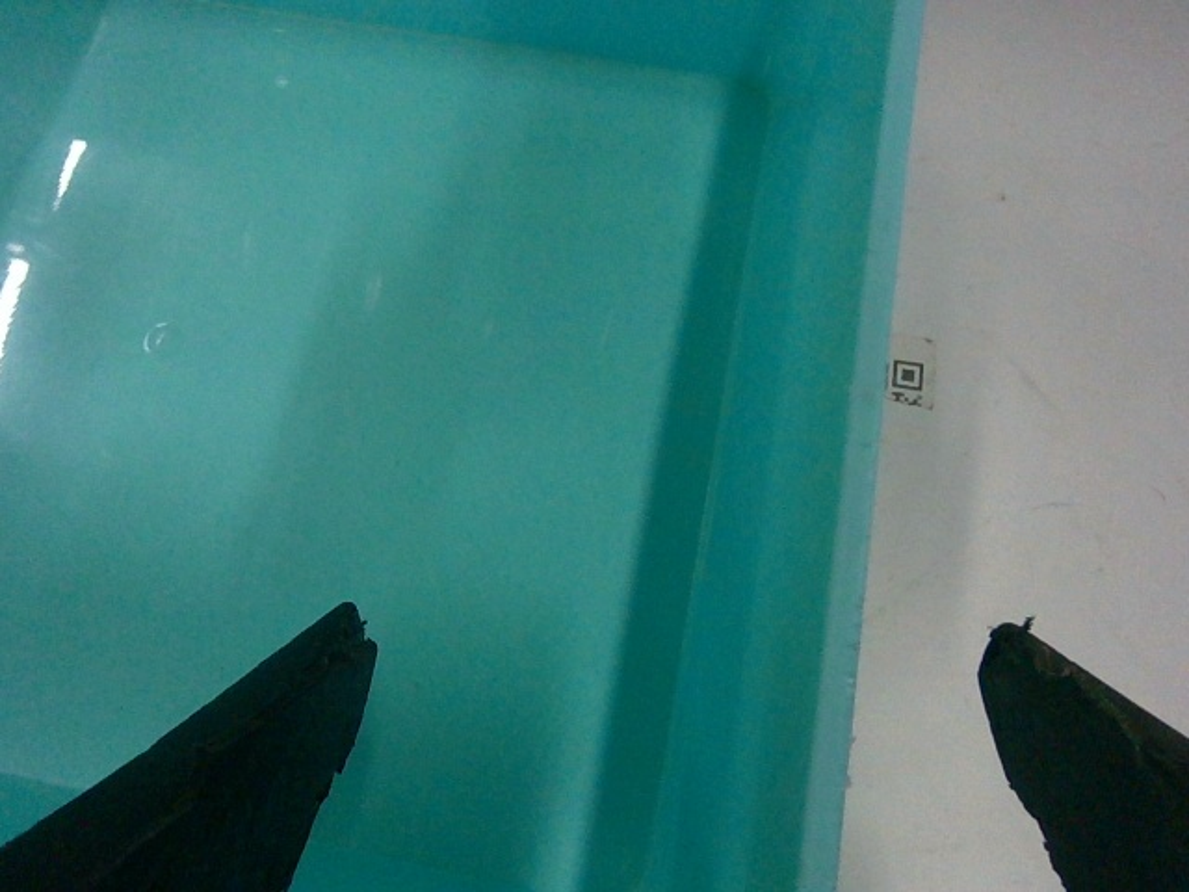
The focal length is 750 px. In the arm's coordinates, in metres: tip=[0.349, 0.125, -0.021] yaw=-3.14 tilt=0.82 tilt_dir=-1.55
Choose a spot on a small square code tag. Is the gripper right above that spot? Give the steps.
Small square code tag: at (909, 381)
Going straight down, the gripper lands at: (656, 653)
Error right in the picture ≈ 0.066 m
Error up in the picture ≈ 0.071 m
Picture right, in the arm's axes = (cos(yaw), sin(yaw)) = (cos(-3.14), sin(-3.14)) = (-1.000, -0.002)
Picture up, in the arm's axes = (-sin(yaw), cos(yaw)) = (0.002, -1.000)
Move = error right * picture right + error up * picture up = 0.066 * (-1.000, -0.002) + 0.071 * (0.002, -1.000) = (-0.066, -0.071) m
Target = tip + move = (0.349, 0.125) + (-0.066, -0.071) = (0.283, 0.054) m
Distance to move = sqrt((-0.066)^2 + (-0.071)^2) = 0.097 m
Lined up (within 0.02 m)? 0.097 >= 0.02, so no
